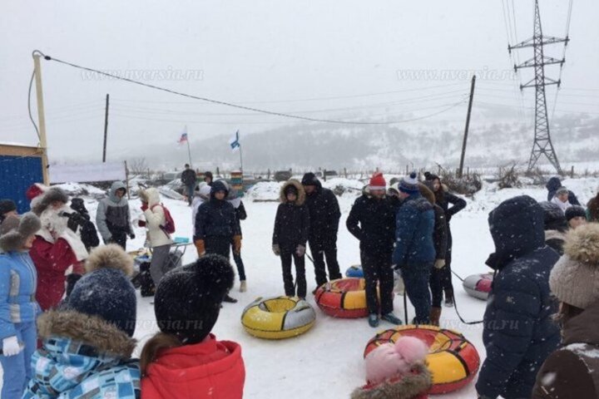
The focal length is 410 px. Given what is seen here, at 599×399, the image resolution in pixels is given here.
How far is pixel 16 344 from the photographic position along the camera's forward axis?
2.93 meters

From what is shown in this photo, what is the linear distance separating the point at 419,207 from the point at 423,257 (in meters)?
0.55

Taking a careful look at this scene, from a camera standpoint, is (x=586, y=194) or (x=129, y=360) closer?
(x=129, y=360)

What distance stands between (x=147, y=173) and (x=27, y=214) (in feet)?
120

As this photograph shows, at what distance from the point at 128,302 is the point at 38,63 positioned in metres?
9.67

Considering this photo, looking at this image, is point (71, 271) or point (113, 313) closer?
point (113, 313)

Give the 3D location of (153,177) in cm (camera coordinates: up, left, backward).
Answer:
(194, 1283, -3612)

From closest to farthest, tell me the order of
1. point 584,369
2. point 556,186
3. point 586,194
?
point 584,369 → point 556,186 → point 586,194

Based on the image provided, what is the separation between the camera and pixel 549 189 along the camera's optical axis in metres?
7.74

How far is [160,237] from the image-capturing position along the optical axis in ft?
19.9

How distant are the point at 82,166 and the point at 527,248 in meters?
15.4

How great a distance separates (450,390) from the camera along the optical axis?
3.62 metres

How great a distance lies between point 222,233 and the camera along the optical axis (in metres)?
6.04

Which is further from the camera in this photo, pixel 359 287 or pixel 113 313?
pixel 359 287

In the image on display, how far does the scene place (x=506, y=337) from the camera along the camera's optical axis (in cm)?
221

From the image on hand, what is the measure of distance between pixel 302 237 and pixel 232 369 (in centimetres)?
431

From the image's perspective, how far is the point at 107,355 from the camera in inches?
60.6

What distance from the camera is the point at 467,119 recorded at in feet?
74.6

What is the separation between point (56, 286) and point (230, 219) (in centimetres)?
271

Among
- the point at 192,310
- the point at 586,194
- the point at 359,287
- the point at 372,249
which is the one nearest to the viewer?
the point at 192,310

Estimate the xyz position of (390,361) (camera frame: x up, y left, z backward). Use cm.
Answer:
(-66, -37, -167)

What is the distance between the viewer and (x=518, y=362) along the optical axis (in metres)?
2.27

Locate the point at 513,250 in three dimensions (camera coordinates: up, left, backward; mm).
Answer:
(-289, -1210, -2322)
